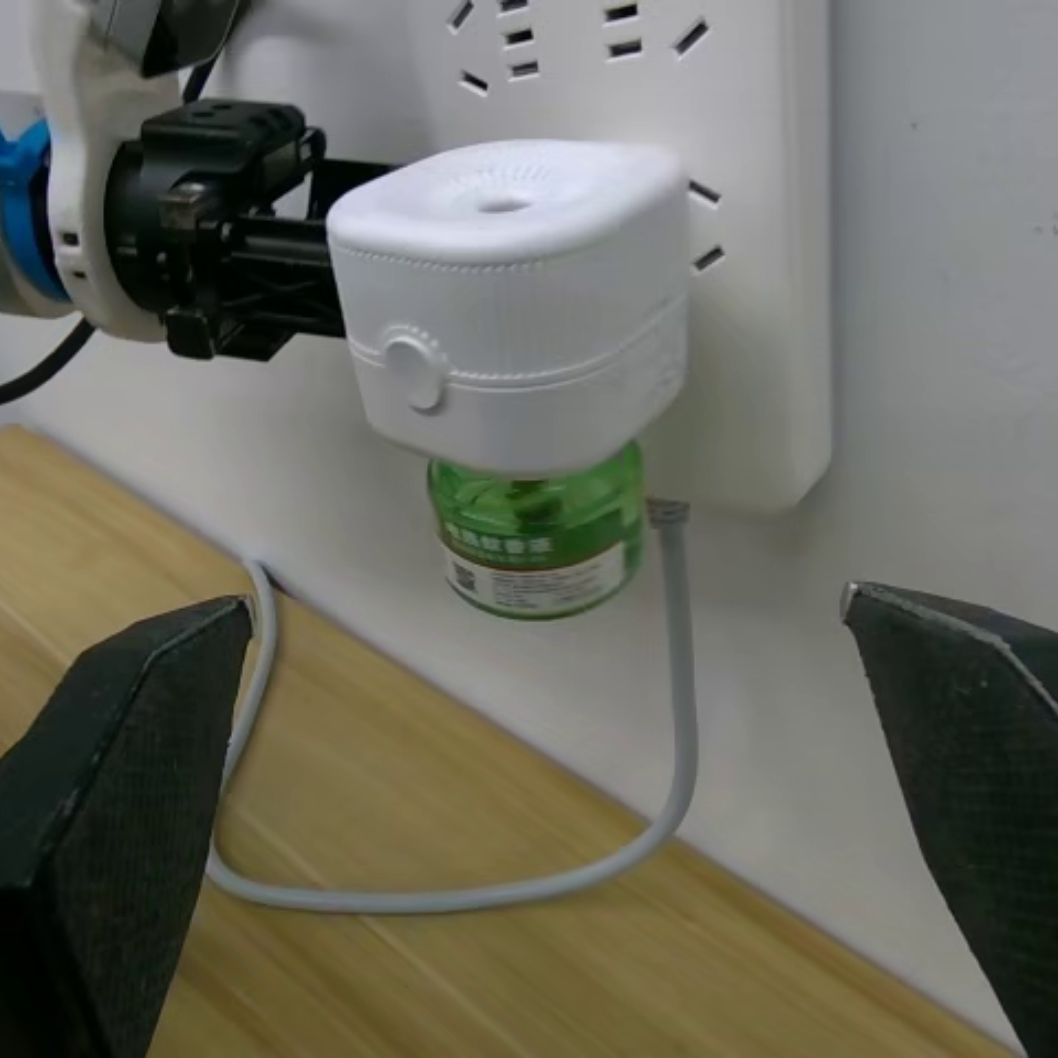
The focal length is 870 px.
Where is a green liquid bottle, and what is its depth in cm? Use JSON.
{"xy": [534, 530], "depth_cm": 17.4}
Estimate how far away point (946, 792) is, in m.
0.082
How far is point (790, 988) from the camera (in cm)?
31.4
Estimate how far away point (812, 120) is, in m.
0.185
